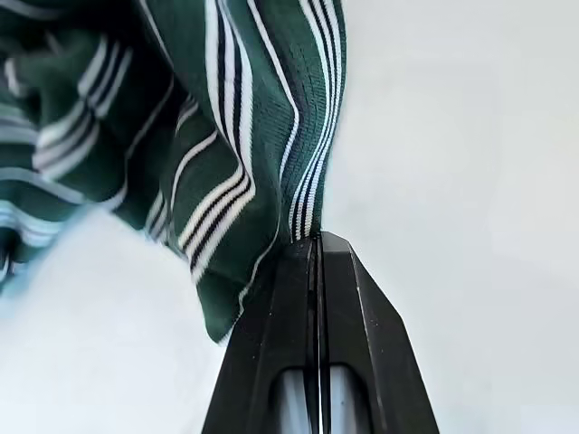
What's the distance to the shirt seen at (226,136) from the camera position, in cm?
8.3
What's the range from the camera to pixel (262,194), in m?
0.081
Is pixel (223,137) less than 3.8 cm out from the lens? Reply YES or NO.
NO.
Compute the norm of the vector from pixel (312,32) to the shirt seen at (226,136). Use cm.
4.4
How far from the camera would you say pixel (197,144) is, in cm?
8.9
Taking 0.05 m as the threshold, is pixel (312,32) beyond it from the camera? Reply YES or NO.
YES.
